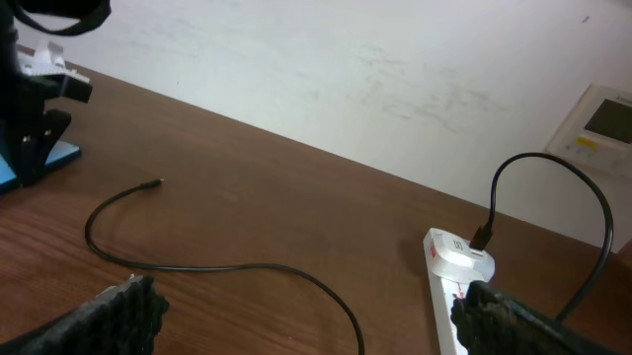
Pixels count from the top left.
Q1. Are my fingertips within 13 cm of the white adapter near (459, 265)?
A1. No.

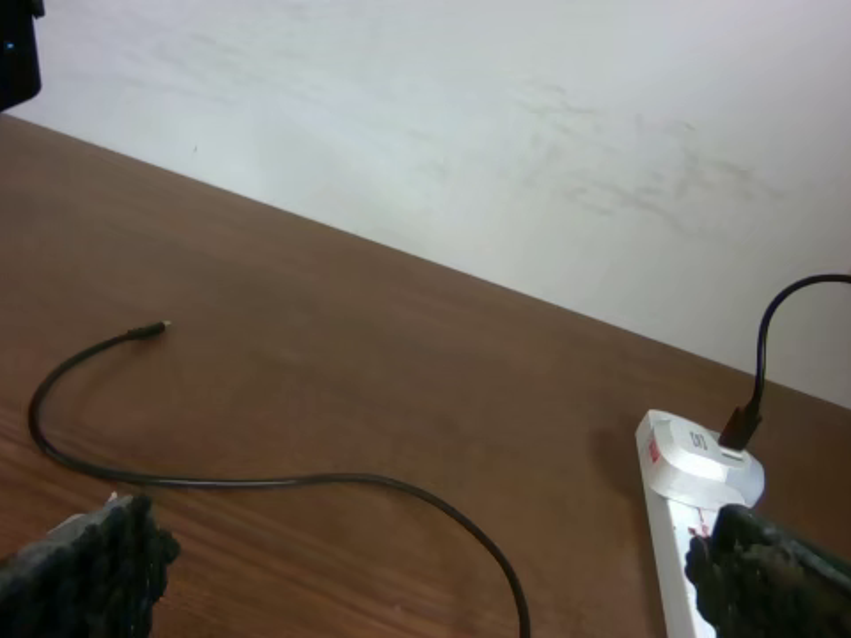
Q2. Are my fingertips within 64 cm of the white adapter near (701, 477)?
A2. Yes.

